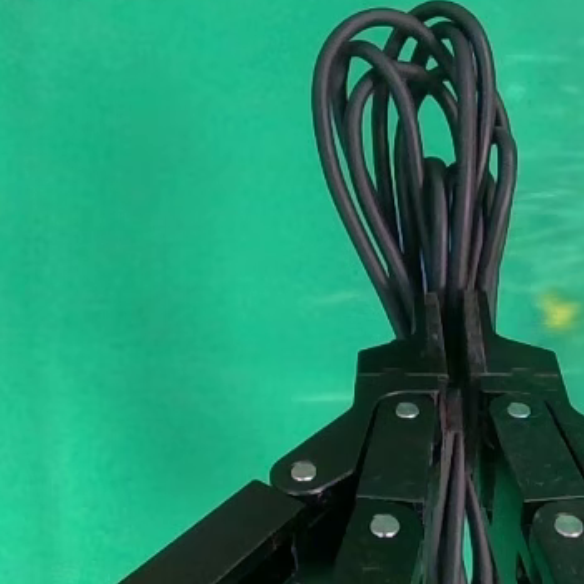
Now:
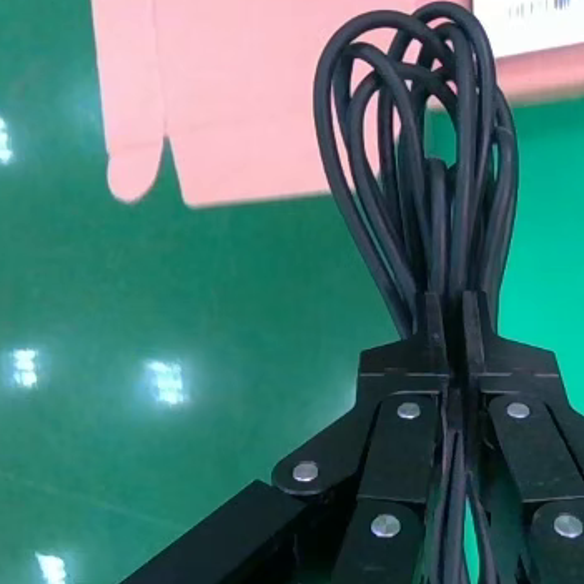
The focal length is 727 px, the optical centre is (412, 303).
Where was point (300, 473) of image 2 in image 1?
on the gripper
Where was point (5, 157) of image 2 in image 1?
out of view
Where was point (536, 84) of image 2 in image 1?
out of view
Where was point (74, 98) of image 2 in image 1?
out of view
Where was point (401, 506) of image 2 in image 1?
on the gripper
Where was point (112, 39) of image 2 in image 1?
out of view
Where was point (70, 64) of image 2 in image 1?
out of view
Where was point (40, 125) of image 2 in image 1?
out of view
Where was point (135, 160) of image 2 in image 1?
out of view
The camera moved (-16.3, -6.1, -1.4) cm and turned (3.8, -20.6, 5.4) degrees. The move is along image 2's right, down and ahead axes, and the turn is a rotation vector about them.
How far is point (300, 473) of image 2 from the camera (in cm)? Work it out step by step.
Match in image 1: it moves with the camera, so can't triangulate
Depth by eye ≈ 10.8 cm
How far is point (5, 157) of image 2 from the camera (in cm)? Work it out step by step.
Match in image 1: out of view, so can't triangulate
Depth by eye ≈ 53.3 cm
